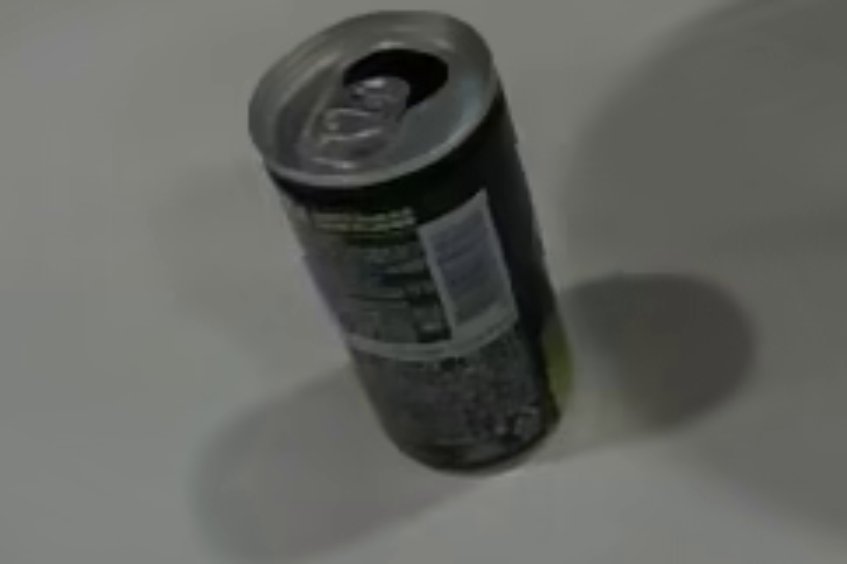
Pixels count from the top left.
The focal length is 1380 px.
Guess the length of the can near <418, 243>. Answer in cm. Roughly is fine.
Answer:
11 centimeters.
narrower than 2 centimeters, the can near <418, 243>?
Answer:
No.
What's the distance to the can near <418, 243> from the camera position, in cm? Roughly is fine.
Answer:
28 centimeters.
